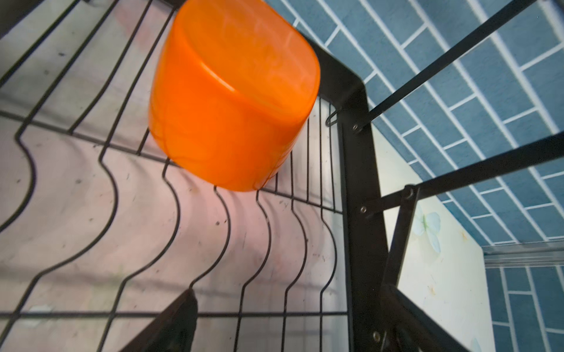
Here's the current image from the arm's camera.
In the wrist cam view, is the orange bowl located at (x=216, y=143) up or down from where the gripper points, and by how much? Reply in plain English.
=> Move 0.054 meters up.
After going 0.09 meters forward, am I still short of the orange bowl? Answer yes or no.
=> no
Left or right: which way must the jaws travel to line up with the orange bowl? Reply in plain English.
=> That's left.
